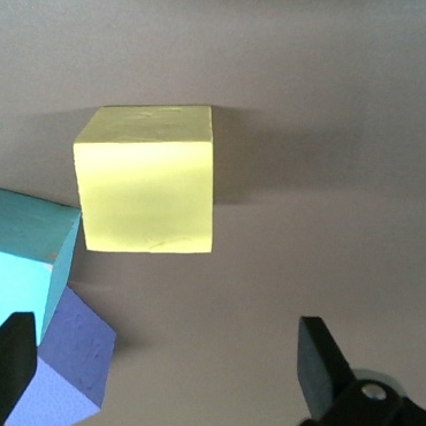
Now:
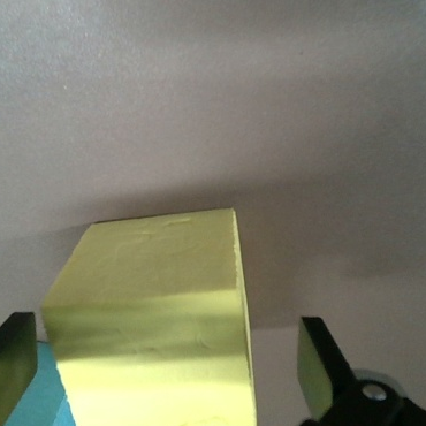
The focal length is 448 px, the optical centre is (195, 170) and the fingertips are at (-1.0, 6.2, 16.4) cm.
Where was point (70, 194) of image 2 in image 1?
[88, 82]
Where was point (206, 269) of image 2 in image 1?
[191, 132]
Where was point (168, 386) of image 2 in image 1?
[155, 210]
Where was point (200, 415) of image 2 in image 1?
[174, 235]
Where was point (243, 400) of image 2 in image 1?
[205, 226]
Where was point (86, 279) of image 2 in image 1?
[105, 132]
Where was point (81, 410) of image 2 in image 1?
[90, 224]
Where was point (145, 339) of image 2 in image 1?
[145, 172]
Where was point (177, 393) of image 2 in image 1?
[161, 217]
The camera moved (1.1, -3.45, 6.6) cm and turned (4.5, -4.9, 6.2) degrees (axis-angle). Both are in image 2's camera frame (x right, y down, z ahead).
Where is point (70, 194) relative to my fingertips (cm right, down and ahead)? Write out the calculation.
In image 1: (88, 82)
Lens distortion: small
Corrected for the turn = (88, 82) rotated by (-4.5, 4.9, -6.2) degrees = (122, 129)
Shift in y = 129 − 194 = -65 px
Pixels from centre = 129 − 170 = -41 px
Depth = (focal length × move down − pixels from centre × move ahead) / shift = (448 × (-3.45) − (-41) × 6.6) / (-65) = (-1545.6 − (-270.6)) / (-65) = -1275 / (-65) = 19.6 cm
Right of the camera = (x − centre x) × depth / focal length = (70 − 195) × 19.6 / 448 = -5.5 cm
Down from the camera = (y − centre y) × depth / focal length = (194 − 170) × 19.6 / 448 = 1.1 cm
From the fingertips = (right, down, depth) − fingertips = (-5.5, 1.1, 19.6) − (-1.0, 6.2, 16.4) = (-4.5, -5.1, 3.2) cm
Between the fingers? no
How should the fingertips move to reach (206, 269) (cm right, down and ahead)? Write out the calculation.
In image 1: (191, 132)
Lens distortion: small
Corrected for the turn = (191, 132) rotated by (-4.5, 4.9, -6.2) degrees = (227, 166)
Shift in y = 166 − 269 = -103 px
Pixels from centre = 166 − 170 = -4 px
Depth = (focal length × move down − pixels from centre × move ahead) / shift = (448 × (-3.45) − (-4) × 6.6) / (-103) = (-1545.6 − (-26.4)) / (-103) = -1519.2 / (-103) = 14.7 cm
Right of the camera = (x − centre x) × depth / focal length = (206 − 195) × 14.7 / 448 = 0.4 cm
Down from the camera = (y − centre y) × depth / focal length = (269 − 170) × 14.7 / 448 = 3.2 cm
From the fingertips = (right, down, depth) − fingertips = (0.4, 3.2, 14.7) − (-1.0, 6.2, 16.4) = (1.4, -3.0, -1.7) cm
Between the fingers? no
